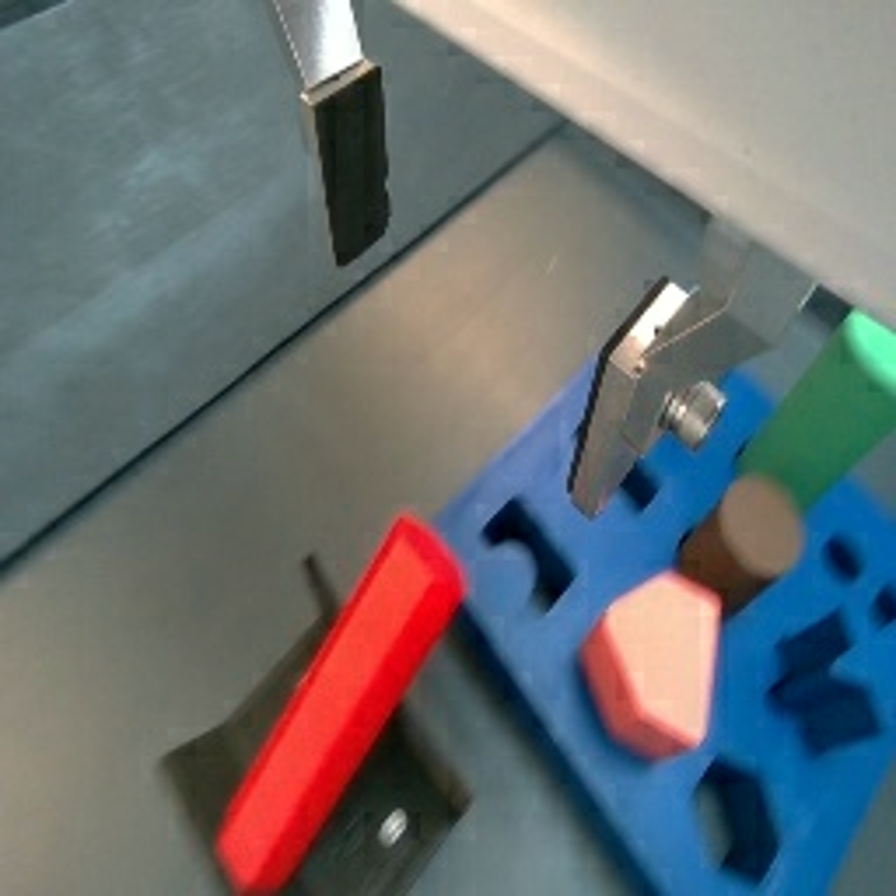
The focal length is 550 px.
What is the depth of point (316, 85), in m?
0.13
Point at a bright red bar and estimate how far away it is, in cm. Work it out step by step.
Pixel: (411, 589)
Edges: (300, 689), (375, 734)
Apparent size = sqrt((375 - 300)^2 + (734 - 689)^2) = 87 px
True size: about 3.8 cm
Distance from the camera = focal length * true size / apparent size = 550 * 3.8 / 87 = 24.0 cm
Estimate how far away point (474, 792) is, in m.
0.31
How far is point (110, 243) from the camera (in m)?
0.35
